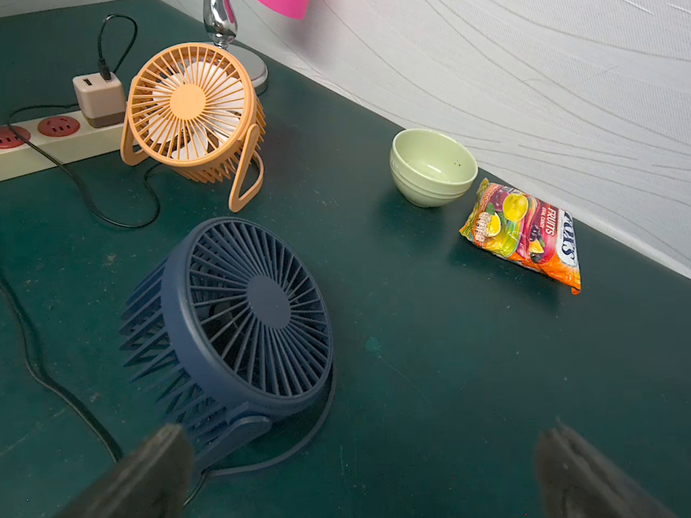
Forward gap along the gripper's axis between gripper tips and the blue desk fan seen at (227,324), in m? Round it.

0.10

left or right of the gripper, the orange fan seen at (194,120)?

left

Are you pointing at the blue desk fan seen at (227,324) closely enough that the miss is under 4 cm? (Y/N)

N

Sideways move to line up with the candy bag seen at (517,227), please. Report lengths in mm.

right: 196

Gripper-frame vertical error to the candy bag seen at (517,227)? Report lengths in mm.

down: 101

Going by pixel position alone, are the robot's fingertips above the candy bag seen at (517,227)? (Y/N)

N

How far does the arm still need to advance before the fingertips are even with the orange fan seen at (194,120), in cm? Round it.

33

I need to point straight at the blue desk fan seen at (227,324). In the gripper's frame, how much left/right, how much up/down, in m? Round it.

left: 0.08, down: 0.04

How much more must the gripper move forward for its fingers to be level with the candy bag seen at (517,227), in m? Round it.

0.36

